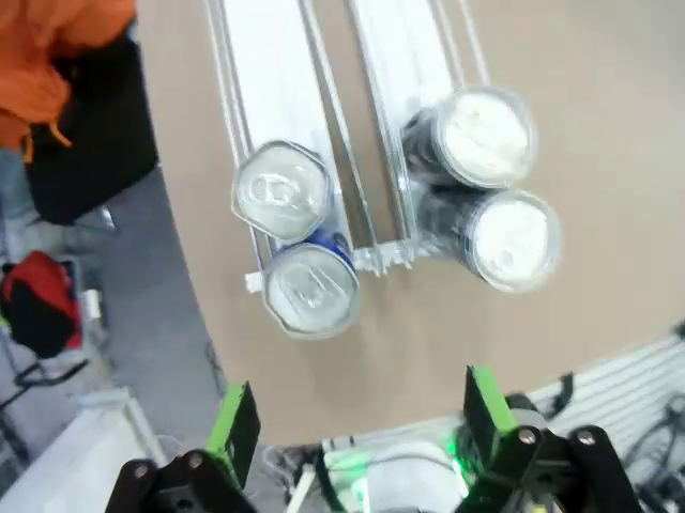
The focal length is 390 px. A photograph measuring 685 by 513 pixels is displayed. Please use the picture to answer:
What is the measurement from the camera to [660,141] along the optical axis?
1.069ft

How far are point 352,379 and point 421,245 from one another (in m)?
0.15

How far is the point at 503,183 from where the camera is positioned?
7.47 inches

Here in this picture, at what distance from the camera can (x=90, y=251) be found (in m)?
1.27

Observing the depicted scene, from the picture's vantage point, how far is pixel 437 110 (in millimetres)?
194

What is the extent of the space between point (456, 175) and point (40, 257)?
4.419 feet

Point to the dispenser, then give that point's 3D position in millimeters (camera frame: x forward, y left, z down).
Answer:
(280, 75), at (311, 54, -164)

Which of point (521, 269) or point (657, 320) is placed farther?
point (657, 320)

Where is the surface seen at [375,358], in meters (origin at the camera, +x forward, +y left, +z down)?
(0.367, -0.031, 0.093)

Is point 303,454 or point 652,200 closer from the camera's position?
point 652,200

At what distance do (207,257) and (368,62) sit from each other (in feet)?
0.75

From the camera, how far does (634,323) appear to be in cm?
37.0

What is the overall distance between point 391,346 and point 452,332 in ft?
0.20

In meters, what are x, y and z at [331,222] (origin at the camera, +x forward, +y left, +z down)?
(0.335, 0.010, -0.034)

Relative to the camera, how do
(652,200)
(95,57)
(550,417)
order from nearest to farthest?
(652,200) → (550,417) → (95,57)

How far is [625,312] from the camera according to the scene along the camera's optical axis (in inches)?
14.43

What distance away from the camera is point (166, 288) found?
50.93 inches

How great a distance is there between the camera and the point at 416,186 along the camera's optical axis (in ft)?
1.09
